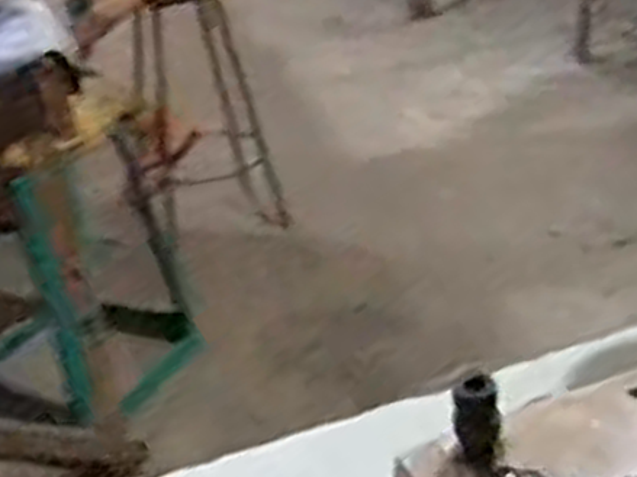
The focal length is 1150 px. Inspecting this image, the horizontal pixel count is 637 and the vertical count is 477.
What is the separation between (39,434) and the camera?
212.2cm

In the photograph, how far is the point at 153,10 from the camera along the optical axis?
247.4 cm

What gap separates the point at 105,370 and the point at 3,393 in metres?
0.170

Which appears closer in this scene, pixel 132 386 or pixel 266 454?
pixel 266 454

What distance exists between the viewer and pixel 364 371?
2.218 metres

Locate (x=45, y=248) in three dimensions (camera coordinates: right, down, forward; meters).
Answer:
(-0.461, 0.015, 2.068)

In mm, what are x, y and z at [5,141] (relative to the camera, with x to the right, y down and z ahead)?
(-517, -165, 2013)

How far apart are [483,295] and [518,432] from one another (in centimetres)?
182.9

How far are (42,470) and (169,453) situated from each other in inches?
8.33

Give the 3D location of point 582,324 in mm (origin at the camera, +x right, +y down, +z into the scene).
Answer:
(521, 171, 2237)

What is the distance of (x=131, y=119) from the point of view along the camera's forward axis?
2571 mm

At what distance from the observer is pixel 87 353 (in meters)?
2.108

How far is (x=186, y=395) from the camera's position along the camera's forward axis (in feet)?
7.104

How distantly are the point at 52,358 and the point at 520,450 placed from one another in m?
1.802

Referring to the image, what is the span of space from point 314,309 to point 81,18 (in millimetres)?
804

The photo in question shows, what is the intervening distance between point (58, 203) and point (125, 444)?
0.443 metres

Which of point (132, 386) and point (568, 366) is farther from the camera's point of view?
point (132, 386)

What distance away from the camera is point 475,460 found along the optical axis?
0.383 metres

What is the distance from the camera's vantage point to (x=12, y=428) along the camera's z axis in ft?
6.946

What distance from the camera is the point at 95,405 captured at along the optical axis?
83.74 inches
